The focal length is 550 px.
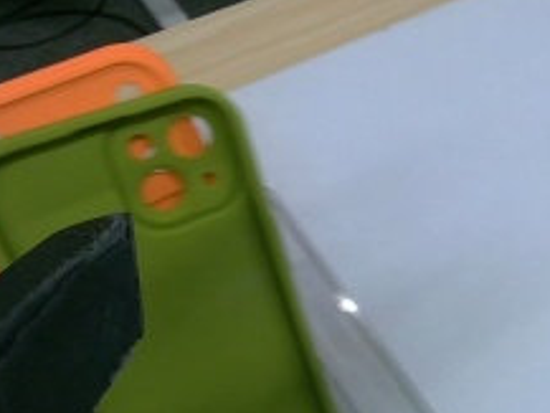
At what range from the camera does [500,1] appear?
367mm

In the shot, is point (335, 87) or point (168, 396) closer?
point (168, 396)

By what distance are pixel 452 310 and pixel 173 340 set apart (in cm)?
13.0

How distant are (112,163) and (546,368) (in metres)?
0.194

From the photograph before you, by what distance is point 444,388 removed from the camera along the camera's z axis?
22.6cm

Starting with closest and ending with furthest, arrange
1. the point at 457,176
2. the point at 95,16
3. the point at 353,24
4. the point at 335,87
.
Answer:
1. the point at 457,176
2. the point at 335,87
3. the point at 353,24
4. the point at 95,16

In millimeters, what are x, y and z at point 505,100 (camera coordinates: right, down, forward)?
(139, -64, 316)

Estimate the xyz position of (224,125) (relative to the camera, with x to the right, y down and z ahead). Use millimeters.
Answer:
(-15, -25, 173)

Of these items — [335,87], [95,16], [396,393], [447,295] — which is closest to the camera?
[396,393]

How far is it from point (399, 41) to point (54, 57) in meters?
1.208

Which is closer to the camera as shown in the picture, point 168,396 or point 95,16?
point 168,396

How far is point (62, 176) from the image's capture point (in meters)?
0.166

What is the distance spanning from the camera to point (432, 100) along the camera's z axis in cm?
31.8

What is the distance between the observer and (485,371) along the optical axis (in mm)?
229

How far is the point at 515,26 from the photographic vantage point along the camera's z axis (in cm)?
35.2

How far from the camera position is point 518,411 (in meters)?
0.219

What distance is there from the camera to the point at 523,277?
25.2 cm

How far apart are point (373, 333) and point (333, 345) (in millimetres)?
19

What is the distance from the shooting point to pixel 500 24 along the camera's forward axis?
354 millimetres

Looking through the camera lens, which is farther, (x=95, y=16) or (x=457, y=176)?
(x=95, y=16)

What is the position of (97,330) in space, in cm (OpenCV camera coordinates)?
(-2.4, 1.7, 7.9)

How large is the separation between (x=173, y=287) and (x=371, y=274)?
10.9 cm
